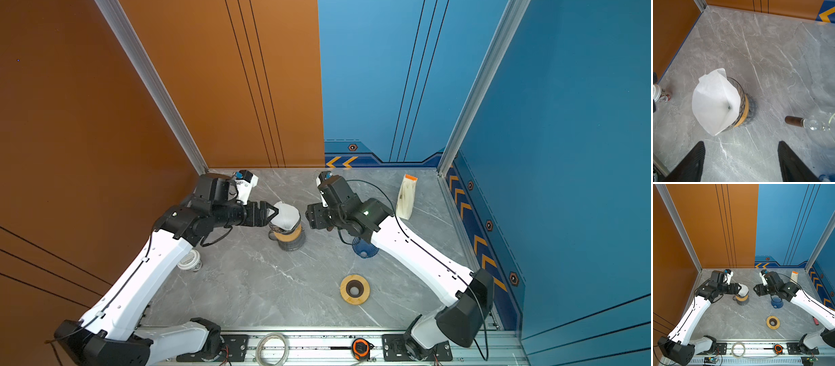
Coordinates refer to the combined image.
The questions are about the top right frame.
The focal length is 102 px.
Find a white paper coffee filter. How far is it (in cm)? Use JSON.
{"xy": [714, 102], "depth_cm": 23.4}
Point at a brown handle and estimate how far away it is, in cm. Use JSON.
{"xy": [794, 120], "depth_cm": 25.5}
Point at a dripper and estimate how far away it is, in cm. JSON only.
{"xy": [743, 100], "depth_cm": 19.9}
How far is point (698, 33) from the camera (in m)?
0.54
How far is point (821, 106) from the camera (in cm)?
31.0
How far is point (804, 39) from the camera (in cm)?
38.5
